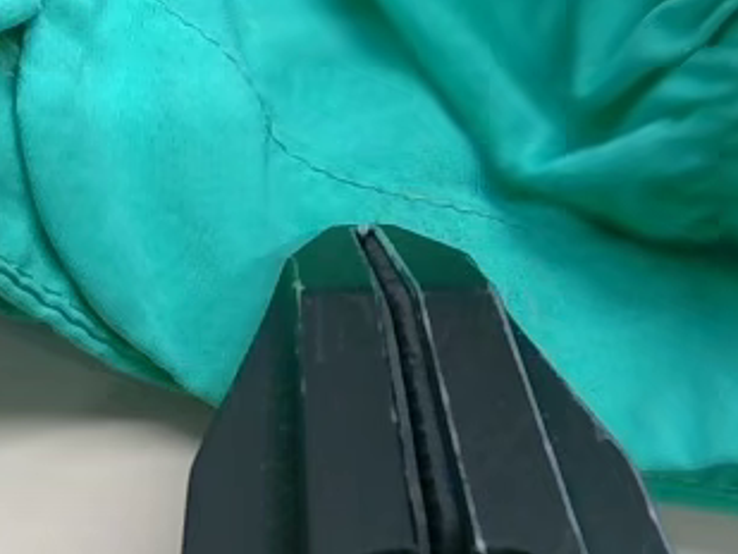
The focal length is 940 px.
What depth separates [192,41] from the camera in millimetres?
103

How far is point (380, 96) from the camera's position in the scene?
0.114 metres

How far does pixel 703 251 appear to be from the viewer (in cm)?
10.3

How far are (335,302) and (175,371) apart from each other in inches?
0.95

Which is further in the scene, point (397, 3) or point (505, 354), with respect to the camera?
point (397, 3)

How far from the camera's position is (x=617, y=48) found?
105 millimetres

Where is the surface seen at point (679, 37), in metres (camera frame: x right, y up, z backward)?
(0.031, 0.024, -0.097)

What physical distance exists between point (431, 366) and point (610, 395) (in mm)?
34

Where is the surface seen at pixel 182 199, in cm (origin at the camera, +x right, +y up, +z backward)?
(-1.9, 0.8, -9.6)

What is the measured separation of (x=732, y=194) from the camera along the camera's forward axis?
0.316ft

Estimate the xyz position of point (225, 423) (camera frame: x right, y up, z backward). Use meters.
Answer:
(-0.010, -0.010, -0.065)

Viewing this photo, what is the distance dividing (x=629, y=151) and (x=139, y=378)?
0.055 metres

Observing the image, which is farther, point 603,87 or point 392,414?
point 603,87

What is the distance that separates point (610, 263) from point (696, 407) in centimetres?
1.7

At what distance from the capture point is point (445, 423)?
0.066m

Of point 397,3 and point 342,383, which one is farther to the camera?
point 397,3

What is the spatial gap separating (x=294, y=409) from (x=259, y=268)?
0.113 feet

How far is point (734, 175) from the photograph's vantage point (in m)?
0.095

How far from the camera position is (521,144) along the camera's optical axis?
0.355ft

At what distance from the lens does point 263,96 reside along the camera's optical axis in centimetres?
11.1

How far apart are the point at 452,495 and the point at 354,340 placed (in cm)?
1.4
